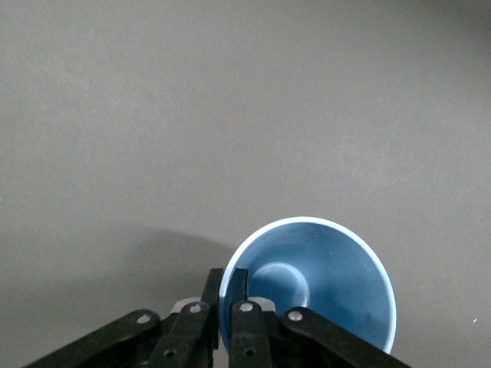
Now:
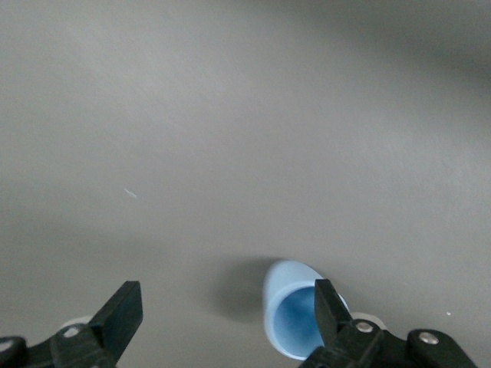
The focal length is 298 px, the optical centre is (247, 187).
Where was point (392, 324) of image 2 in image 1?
[408, 347]
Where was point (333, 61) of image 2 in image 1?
out of view
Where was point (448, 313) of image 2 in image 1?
[474, 320]
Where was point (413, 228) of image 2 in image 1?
[419, 212]
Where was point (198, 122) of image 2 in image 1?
[108, 71]
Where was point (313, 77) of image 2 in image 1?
[276, 12]
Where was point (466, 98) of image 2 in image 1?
[459, 45]
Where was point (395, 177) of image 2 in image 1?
[391, 145]
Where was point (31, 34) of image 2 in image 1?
out of view
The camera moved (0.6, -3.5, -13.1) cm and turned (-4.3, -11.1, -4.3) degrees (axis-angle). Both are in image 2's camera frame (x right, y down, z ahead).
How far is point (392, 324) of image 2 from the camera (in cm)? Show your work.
In image 1: (408, 347)
Lens distortion: small
Without the rotation = (408, 347) rotated by (4.3, 11.1, 4.3) degrees = (470, 352)
Parallax in x = 470 - 392 = 78 px
Pixels from centre = 470 - 247 = 223 px
Depth = (focal length * move right - pixels from centre * move ahead) / parallax = (298 * 0.6 - 223 * (-13.1)) / 78 = (178.8 - (-2921.3)) / 78 = 3100.1 / 78 = 39.7 cm
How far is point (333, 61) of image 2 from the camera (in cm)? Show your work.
In image 1: out of view, so can't triangulate
Estimated depth ~ 37.6 cm
